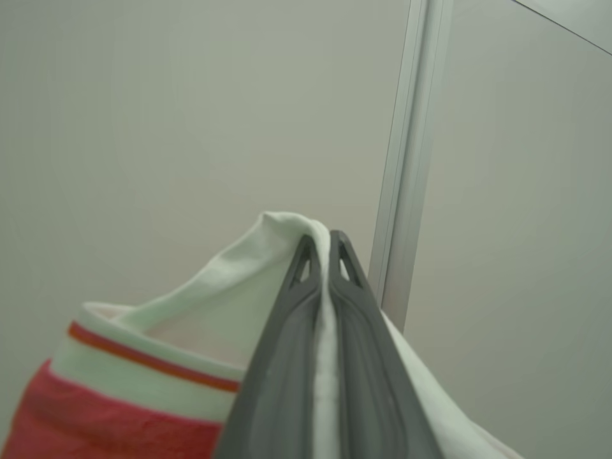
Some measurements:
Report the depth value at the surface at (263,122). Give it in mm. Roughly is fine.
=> 380 mm
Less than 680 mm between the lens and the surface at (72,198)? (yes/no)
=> yes
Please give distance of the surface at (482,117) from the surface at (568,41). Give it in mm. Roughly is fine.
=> 250 mm
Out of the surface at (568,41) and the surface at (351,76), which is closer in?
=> the surface at (351,76)
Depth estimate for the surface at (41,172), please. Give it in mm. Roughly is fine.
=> 322 mm
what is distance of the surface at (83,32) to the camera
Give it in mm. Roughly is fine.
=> 331 mm
